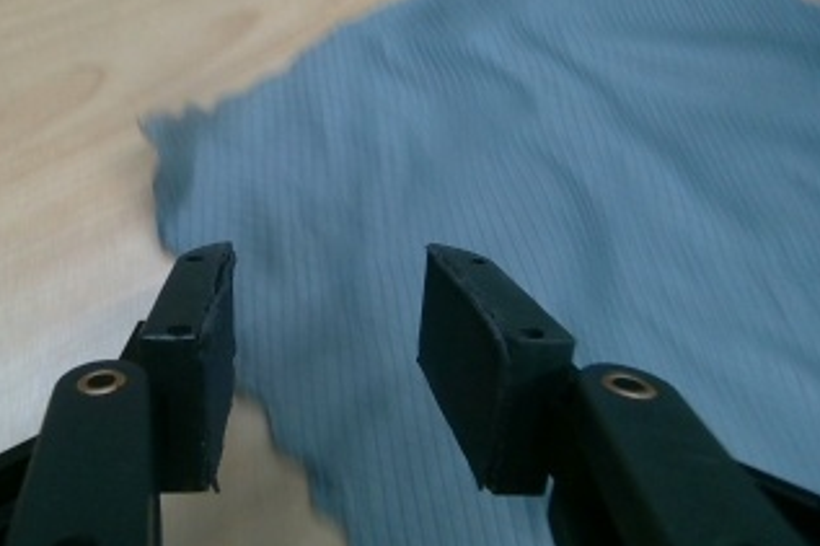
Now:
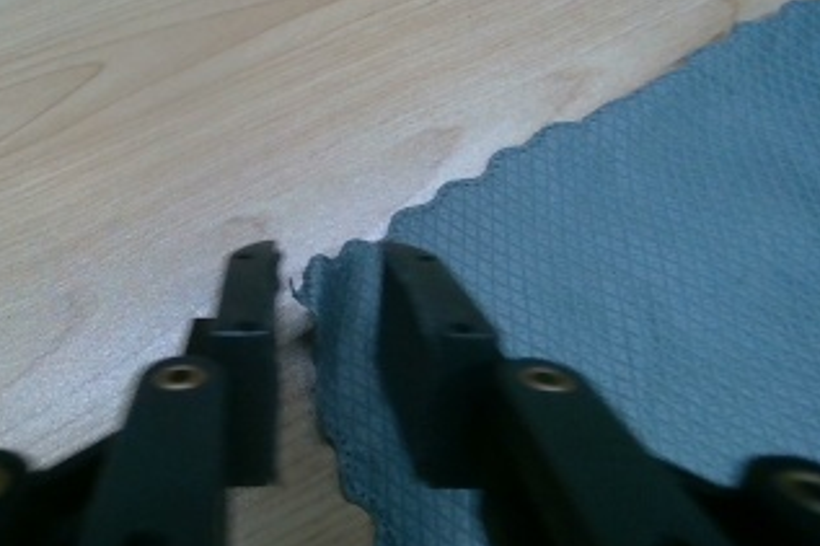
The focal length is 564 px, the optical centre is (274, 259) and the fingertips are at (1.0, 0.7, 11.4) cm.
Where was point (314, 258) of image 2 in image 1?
[156, 116]
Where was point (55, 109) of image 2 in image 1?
out of view
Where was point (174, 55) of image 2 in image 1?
out of view
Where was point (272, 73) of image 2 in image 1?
out of view
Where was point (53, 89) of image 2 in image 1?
out of view
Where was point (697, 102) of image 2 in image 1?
[442, 14]
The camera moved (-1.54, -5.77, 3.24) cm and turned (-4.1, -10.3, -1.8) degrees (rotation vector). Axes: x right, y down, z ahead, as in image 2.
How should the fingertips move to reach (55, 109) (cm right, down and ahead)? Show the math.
Same point in image 1: out of view, so can't triangulate
Estimated depth: about 14.4 cm
Right of the camera = (x - centre x) * depth / focal length = (55 - 274) * 14.4 / 564 = -5.6 cm
Down from the camera = (y - centre y) * depth / focal length = (109 - 259) * 14.4 / 564 = -3.8 cm
Offset = (right, down, depth) - fingertips = (-5.6, -3.8, 14.4) - (1.0, 0.7, 11.4) = (-6.6, -4.5, 3.0) cm
Between the fingers? no
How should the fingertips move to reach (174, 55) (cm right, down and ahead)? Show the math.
Same point in image 1: out of view, so can't triangulate
Estimated depth: about 14.8 cm
Right of the camera = (x - centre x) * depth / focal length = (174 - 274) * 14.8 / 564 = -2.6 cm
Down from the camera = (y - centre y) * depth / focal length = (55 - 259) * 14.8 / 564 = -5.4 cm
Offset = (right, down, depth) - fingertips = (-2.6, -5.4, 14.8) - (1.0, 0.7, 11.4) = (-3.6, -6.1, 3.4) cm
Between the fingers? no
